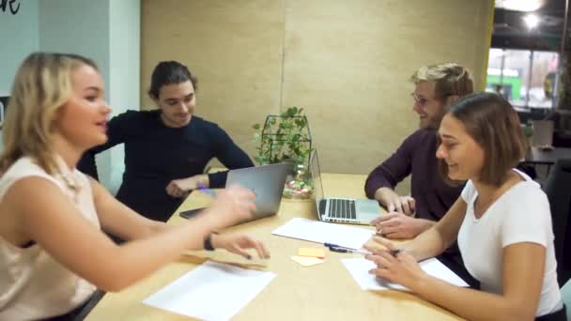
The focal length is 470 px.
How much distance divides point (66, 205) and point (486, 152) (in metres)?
1.03

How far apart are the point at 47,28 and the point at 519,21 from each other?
3.65 meters

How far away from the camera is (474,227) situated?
133 centimetres

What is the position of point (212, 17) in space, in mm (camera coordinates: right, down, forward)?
(-508, -1000, 3275)

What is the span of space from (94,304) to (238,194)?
472 mm

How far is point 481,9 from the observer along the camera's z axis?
328 cm

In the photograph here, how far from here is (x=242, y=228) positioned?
5.53 feet

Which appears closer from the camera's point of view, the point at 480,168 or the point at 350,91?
the point at 480,168

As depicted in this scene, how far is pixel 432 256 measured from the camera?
1.51 metres

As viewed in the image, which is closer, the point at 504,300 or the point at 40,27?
the point at 504,300

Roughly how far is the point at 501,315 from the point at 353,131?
2.42 metres

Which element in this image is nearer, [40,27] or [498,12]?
[40,27]

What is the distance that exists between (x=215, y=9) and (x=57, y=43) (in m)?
1.09

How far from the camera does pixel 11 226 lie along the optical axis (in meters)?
1.00

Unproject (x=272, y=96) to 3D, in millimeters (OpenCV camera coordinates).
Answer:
(-91, -462, 3369)

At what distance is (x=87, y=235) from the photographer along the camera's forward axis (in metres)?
0.92

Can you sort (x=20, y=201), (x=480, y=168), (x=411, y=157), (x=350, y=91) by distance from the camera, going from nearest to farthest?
(x=20, y=201) → (x=480, y=168) → (x=411, y=157) → (x=350, y=91)

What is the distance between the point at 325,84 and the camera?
337 centimetres

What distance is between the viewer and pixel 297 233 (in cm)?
164

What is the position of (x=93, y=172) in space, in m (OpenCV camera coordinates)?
(-0.92, 0.06, 2.24)

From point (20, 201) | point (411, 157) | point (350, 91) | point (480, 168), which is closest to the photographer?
point (20, 201)

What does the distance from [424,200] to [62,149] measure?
60.4 inches

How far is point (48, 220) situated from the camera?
0.92 m
